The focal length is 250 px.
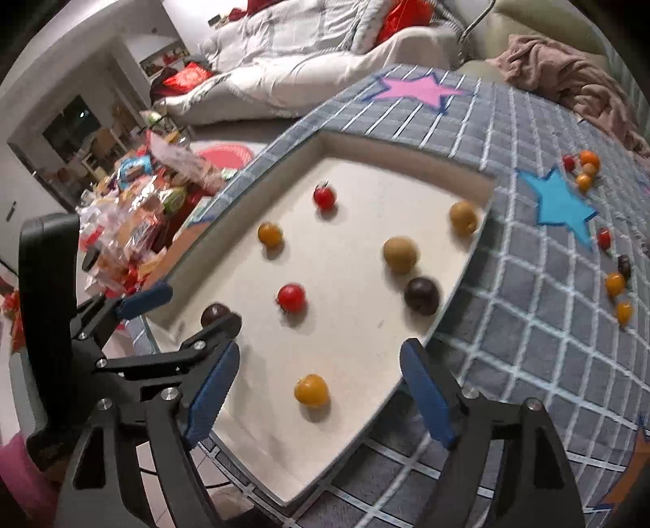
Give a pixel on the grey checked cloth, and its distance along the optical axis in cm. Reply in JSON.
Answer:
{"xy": [528, 325], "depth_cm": 13.4}

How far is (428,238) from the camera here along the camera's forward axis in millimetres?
189

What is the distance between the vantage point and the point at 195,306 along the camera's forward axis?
0.220 metres

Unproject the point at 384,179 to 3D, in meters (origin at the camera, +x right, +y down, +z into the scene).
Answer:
(0.066, -0.100, 0.233)

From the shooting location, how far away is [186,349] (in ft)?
0.405

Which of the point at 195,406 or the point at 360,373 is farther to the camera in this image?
the point at 360,373

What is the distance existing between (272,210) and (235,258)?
0.064 metres

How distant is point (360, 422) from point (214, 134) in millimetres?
2356

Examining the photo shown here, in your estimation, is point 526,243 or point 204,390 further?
point 526,243

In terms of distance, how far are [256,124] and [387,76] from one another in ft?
4.986

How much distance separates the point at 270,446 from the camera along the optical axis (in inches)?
5.65

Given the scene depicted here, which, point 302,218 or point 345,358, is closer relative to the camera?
point 345,358

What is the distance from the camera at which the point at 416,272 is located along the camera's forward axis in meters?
0.178

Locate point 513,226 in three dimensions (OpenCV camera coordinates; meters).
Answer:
(0.176, -0.046, 0.172)

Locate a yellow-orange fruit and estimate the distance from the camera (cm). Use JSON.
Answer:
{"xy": [311, 390], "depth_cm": 13.9}

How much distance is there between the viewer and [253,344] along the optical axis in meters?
0.185

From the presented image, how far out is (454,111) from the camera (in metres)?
0.280

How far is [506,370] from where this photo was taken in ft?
0.416

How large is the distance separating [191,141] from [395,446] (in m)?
2.680
